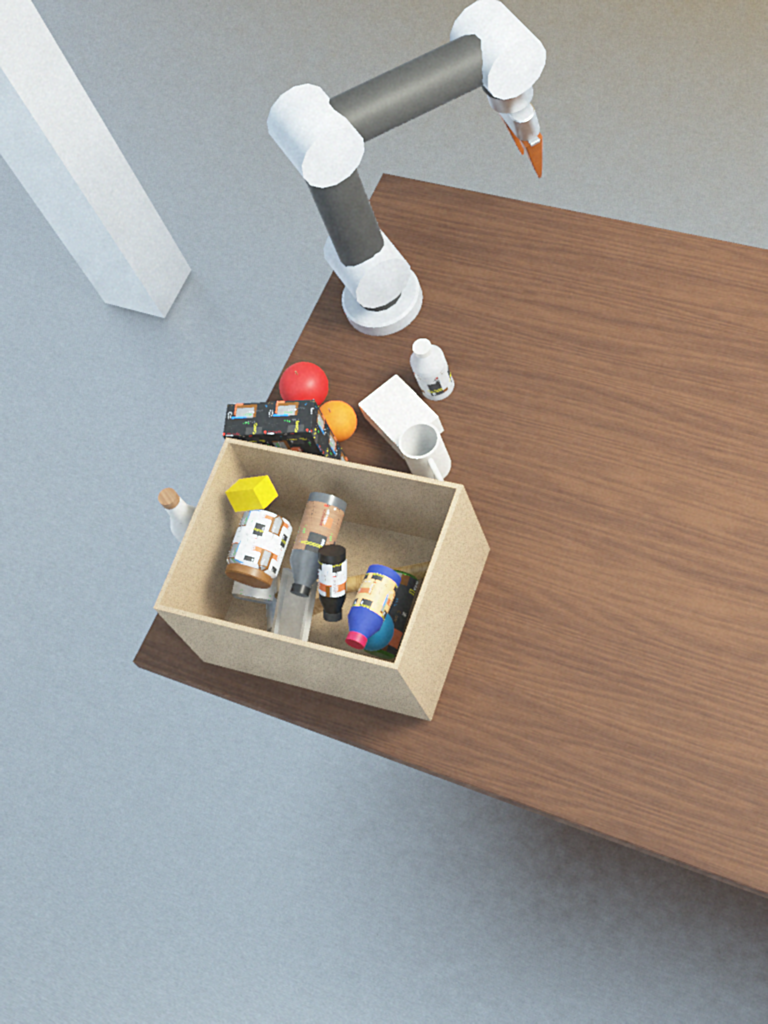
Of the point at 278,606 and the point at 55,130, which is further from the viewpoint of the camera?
the point at 55,130

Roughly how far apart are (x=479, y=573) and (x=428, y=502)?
16.1 cm

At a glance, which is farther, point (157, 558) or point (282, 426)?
point (157, 558)

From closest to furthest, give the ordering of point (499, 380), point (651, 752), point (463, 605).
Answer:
point (651, 752) < point (463, 605) < point (499, 380)

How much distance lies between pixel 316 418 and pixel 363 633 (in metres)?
0.374

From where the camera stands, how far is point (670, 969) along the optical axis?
2870 mm

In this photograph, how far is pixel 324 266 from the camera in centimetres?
384.8

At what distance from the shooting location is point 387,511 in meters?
2.410

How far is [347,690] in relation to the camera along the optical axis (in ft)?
7.610

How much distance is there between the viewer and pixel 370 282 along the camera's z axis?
254.2 cm

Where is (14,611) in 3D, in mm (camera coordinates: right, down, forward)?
(-881, 237, 3601)

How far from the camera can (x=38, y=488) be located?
3749mm

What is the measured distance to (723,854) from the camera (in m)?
2.119

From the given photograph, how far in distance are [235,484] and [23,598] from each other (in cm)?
141.2

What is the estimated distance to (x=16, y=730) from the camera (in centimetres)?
345.2

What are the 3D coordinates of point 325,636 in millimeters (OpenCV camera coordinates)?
(-94, 200, 2422)

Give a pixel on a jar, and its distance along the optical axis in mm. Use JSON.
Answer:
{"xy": [258, 548], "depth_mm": 2317}

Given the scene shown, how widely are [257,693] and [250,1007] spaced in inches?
37.16
